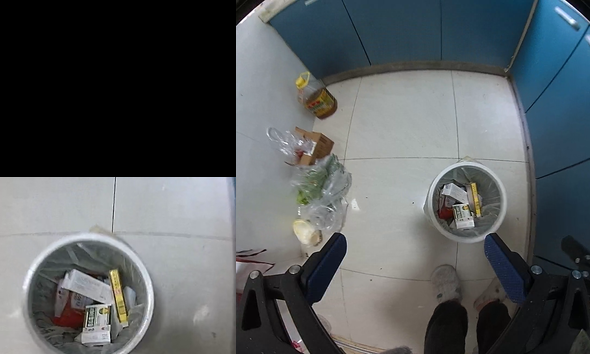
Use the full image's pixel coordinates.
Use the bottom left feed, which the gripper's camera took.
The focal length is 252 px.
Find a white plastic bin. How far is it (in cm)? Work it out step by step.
Location: (147, 309)
Opposite edges: (22, 300), (154, 300)
Apparent size = 154 - 22 = 132 px
Actual size: about 24.7 cm
Depth = focal length * actual size / apparent size = 252 * 24.7 / 132 = 47.2 cm
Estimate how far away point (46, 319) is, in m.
0.51
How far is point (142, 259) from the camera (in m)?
0.72
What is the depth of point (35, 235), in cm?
75.5
